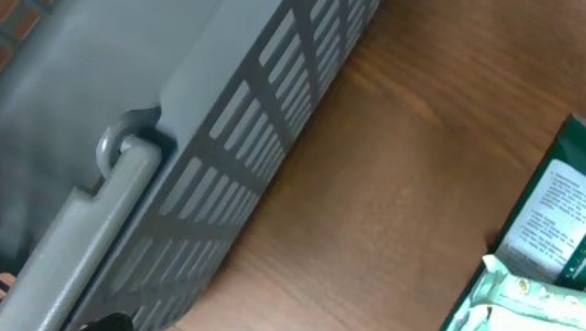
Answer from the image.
From the viewpoint of this photo, the point at x=186, y=328 is 0.400 m away.
The depth of the point at x=352, y=134 is 0.410 m.
The distance from the camera to the point at x=489, y=136 is 0.391 m.
The camera sees the point at x=363, y=296 at a depth of 0.382 m.
From where the picture was taken, the point at x=398, y=322 is about 0.374 m away.
The distance between the lens and the point at x=93, y=272 is 0.142 m.
